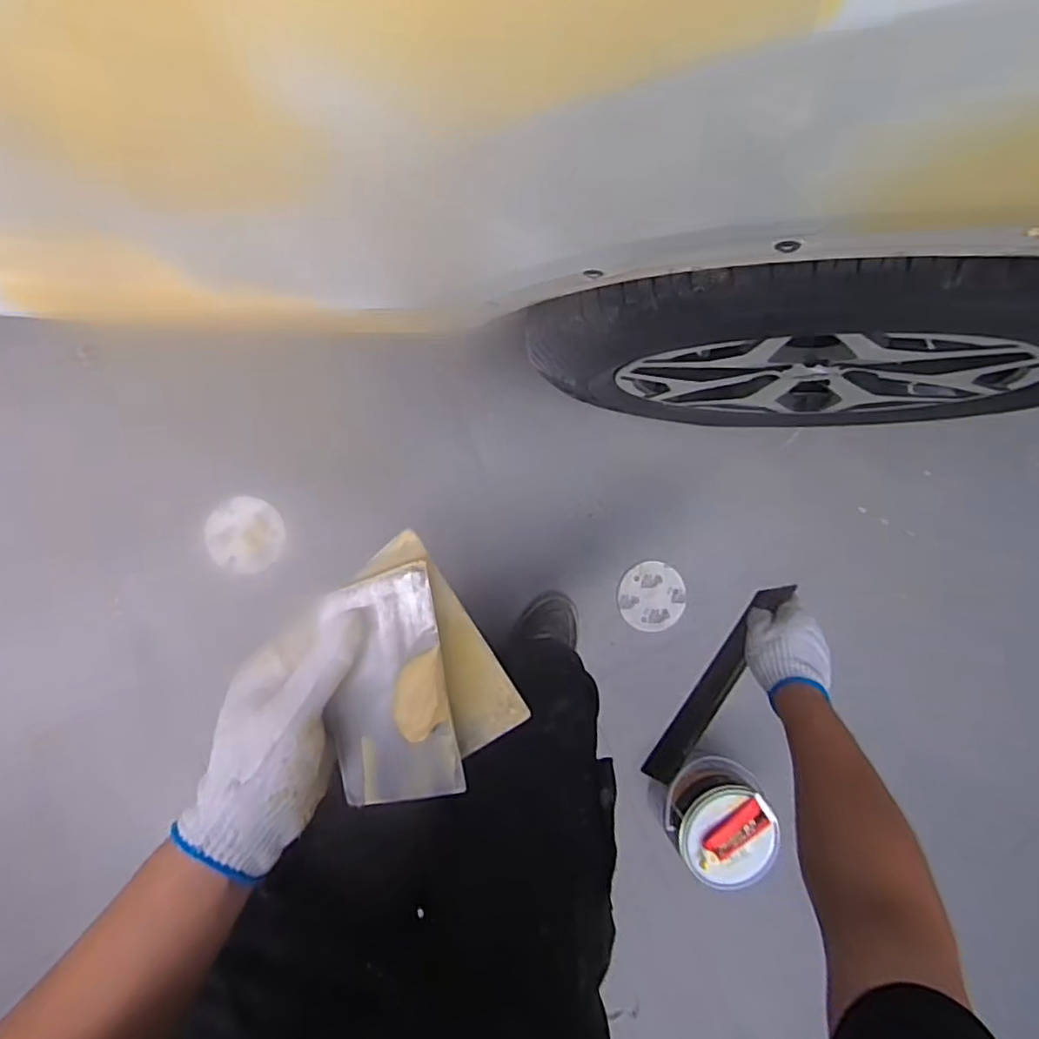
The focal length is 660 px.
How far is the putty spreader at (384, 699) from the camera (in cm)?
38.8
